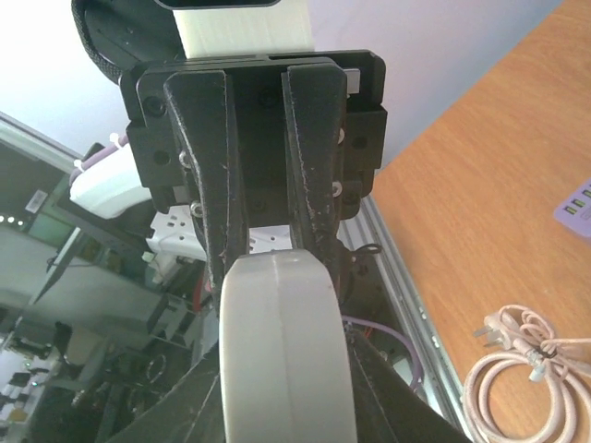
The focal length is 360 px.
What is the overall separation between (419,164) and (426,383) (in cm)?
35.0

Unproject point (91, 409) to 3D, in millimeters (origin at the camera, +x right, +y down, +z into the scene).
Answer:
(-1333, 1264, 2381)

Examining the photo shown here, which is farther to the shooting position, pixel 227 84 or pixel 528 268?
pixel 528 268

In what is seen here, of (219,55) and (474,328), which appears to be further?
(474,328)

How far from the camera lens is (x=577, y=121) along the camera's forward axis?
0.43 m

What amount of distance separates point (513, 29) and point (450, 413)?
60.7 cm

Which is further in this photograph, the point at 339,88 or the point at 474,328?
the point at 474,328

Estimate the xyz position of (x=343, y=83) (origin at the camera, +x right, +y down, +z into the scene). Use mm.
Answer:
(16, -44, 118)

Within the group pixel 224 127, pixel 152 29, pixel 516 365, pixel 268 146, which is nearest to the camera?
pixel 224 127

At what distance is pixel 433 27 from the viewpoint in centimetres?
59.6

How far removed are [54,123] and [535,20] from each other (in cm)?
84.7

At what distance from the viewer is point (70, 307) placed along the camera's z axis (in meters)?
2.27

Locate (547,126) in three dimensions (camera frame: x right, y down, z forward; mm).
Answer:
(325, -118, 459)

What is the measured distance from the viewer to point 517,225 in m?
0.43

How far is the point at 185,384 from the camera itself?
6.3cm

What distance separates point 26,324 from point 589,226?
9.333 feet

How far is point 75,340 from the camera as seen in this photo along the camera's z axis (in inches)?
91.67

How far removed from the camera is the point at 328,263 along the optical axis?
83mm

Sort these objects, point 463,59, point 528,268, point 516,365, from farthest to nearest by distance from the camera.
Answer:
1. point 463,59
2. point 528,268
3. point 516,365

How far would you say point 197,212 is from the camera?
13.6cm

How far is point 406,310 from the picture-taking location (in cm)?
49.5

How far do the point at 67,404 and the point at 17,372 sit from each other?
1.306 feet

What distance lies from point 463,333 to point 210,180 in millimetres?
414
